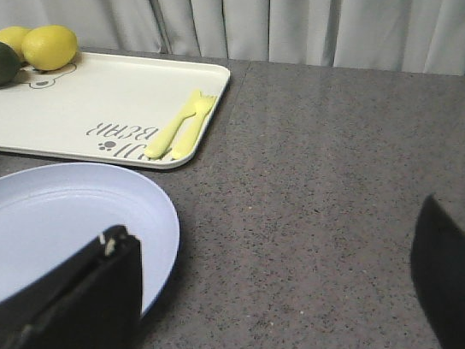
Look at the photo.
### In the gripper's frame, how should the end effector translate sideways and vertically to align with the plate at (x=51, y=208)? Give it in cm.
left 21.3 and down 14.0

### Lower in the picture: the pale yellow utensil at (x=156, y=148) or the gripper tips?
the gripper tips

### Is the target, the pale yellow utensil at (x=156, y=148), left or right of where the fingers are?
left

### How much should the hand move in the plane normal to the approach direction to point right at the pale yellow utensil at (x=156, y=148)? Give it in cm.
left 13.3 and down 11.6

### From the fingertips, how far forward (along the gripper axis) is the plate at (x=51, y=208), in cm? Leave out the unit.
26.3

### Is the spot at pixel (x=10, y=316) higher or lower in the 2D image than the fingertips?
lower

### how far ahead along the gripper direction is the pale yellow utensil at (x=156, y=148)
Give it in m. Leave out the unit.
0.360

